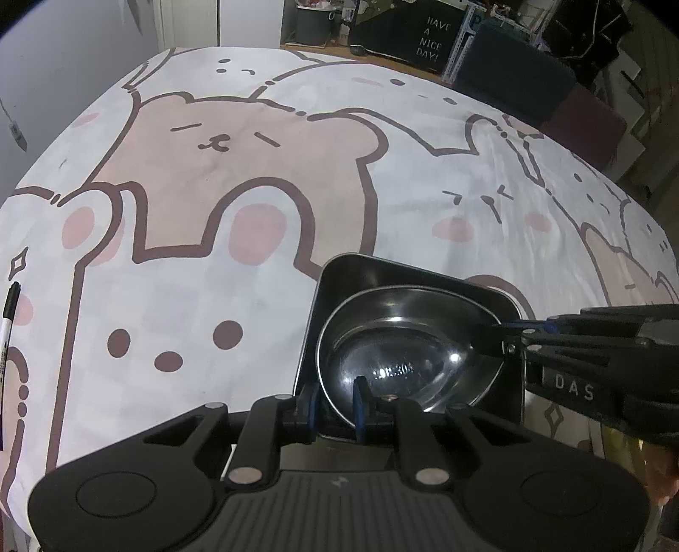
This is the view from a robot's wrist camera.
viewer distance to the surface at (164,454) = 6.2 centimetres
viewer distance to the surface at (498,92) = 82.6 centimetres
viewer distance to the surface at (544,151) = 40.4 centimetres
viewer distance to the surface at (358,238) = 25.3 centimetres
